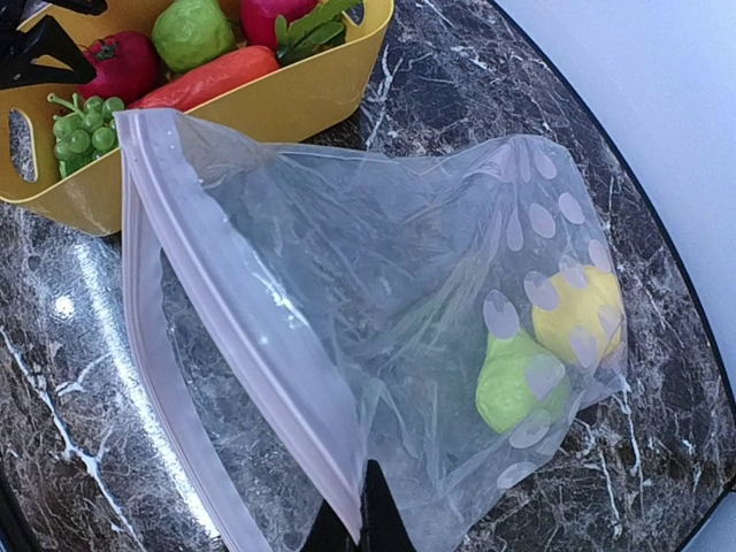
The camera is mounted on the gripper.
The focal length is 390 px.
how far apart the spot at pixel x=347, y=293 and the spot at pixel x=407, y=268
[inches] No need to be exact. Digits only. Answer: 2
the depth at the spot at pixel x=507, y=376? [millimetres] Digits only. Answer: 277
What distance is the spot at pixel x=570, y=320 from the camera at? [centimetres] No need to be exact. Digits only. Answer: 30
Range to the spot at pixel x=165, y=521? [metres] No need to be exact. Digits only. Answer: 0.25
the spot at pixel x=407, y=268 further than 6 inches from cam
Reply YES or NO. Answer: YES.
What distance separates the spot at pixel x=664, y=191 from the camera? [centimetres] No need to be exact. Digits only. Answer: 34
